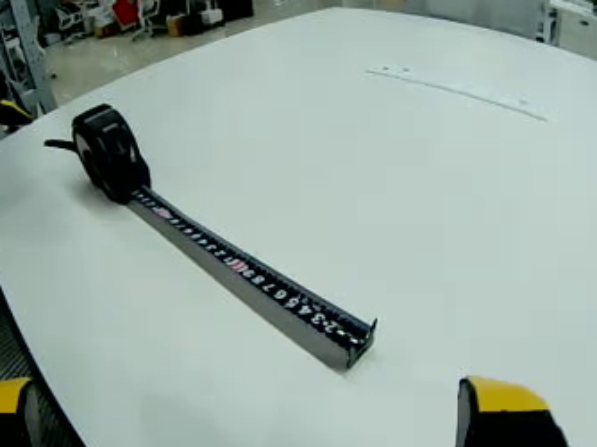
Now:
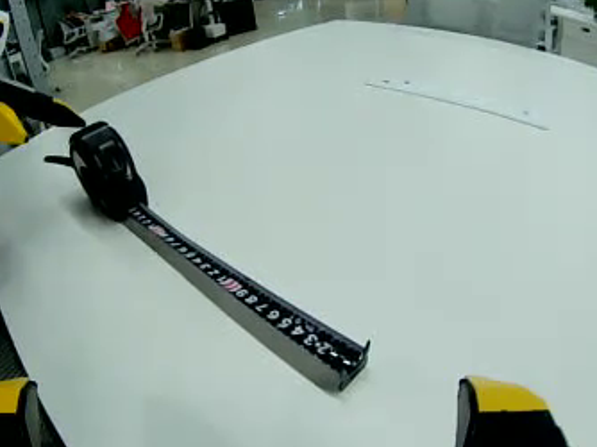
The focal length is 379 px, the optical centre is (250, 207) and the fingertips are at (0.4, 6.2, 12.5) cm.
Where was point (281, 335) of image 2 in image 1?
[288, 314]
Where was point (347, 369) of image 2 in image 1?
[355, 347]
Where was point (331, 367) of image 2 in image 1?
[339, 345]
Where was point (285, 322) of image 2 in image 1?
[292, 302]
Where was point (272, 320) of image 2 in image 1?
[279, 300]
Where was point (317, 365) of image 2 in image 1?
[324, 344]
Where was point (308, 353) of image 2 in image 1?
[315, 331]
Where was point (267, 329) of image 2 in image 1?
[274, 309]
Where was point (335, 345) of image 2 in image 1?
[343, 324]
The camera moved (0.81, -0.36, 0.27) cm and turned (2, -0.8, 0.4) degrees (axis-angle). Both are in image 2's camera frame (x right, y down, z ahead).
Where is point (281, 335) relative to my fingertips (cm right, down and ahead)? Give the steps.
In image 1: (288, 314)
Lens distortion: small
With the camera's turn undone = (288, 314) rotated by (-2, 0.8, -0.4) degrees = (295, 328)
Parallax in x = 295 - 281 = 14 px
Pixels from centre = 295 - 250 = 45 px
Depth = (focal length * move right - pixels from centre * move ahead) / parallax = (379 * 0.81 - 45 * 0.27) / 14 = (306.99 - 12.15) / 14 = 294.84 / 14 = 21.1 cm
Right of the camera: about 1.8 cm
Down from the camera: about 7.4 cm
From the fingertips = (right, down, depth) - fingertips = (1.8, 7.4, 21.1) - (0.4, 6.2, 12.5) = (1.4, 1.2, 8.6) cm
Is that point where the fingertips would close? no
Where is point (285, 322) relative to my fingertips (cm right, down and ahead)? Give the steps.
In image 1: (292, 302)
Lens distortion: too large to triangulate
Depth by eye: about 21.9 cm
Right of the camera: about 2.1 cm
Down from the camera: about 6.9 cm
From the fingertips = (right, down, depth) - fingertips = (2.1, 6.9, 21.9) - (0.4, 6.2, 12.5) = (1.7, 0.7, 9.4) cm
Is that point where the fingertips would close? no
